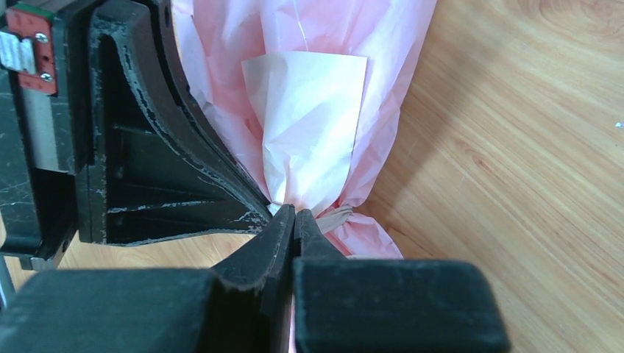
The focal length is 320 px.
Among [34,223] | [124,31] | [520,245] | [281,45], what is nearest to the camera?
[124,31]

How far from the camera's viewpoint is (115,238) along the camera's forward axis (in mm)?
139

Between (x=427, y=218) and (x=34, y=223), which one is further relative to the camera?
(x=427, y=218)

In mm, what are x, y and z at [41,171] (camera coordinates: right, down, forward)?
(-86, -1, 100)

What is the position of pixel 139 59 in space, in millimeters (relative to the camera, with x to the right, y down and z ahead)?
(-48, -33, 90)

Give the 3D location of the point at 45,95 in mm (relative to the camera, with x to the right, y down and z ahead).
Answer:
(-68, -20, 81)

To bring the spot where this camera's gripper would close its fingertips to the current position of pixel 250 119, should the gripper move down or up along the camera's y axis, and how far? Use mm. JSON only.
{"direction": "up", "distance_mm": 49}

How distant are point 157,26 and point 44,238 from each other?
88 millimetres

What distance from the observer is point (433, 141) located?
19.8 cm

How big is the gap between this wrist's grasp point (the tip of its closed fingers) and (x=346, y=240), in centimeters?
4.2

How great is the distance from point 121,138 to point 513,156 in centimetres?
19.8

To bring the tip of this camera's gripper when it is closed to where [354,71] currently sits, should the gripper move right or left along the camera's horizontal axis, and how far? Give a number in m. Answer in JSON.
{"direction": "right", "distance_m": 0.026}

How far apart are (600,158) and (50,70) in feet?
0.767

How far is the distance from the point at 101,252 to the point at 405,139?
309 mm

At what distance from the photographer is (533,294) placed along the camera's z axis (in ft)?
0.553

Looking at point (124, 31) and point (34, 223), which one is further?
point (34, 223)

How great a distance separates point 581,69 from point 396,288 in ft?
0.684

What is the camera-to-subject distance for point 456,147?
19.2cm

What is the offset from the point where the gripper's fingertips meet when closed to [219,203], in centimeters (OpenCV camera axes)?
(-3.7, -0.4, 0.2)

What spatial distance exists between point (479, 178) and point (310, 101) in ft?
0.369

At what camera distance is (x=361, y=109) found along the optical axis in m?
0.145

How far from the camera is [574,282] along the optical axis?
0.162 metres

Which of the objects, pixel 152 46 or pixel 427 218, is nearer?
pixel 152 46

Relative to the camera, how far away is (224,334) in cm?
4.3

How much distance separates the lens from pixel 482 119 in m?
0.188

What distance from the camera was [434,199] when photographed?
19.4cm

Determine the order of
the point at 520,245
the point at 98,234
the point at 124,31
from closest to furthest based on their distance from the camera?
1. the point at 124,31
2. the point at 98,234
3. the point at 520,245
